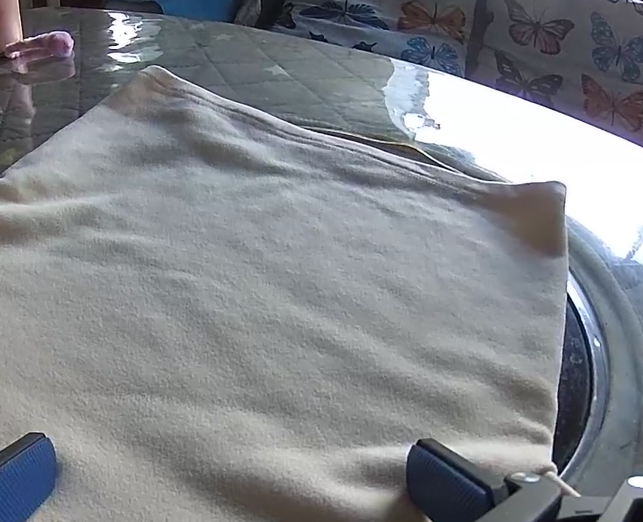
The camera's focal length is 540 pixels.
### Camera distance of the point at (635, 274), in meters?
0.27 m

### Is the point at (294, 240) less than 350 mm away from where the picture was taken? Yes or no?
yes

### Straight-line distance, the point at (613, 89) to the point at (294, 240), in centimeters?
156 cm

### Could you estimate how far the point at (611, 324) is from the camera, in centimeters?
24 cm

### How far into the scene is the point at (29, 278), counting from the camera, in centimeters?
20 cm

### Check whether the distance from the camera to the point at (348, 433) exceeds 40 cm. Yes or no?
no

